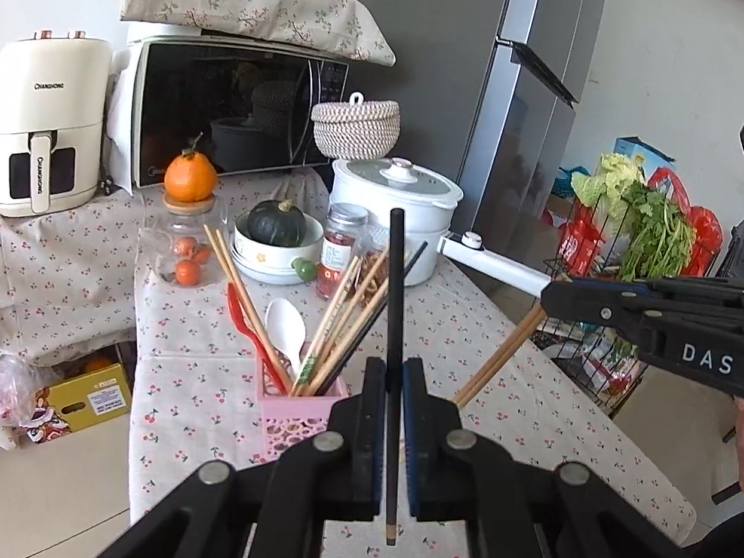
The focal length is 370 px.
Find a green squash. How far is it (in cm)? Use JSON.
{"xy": [274, 222], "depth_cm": 54.9}
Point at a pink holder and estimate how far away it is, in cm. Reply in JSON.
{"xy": [291, 419], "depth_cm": 28.9}
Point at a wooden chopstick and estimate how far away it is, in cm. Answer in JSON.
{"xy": [218, 241], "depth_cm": 29.0}
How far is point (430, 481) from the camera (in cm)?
6.8
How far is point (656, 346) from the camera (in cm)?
10.4
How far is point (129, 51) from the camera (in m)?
0.423
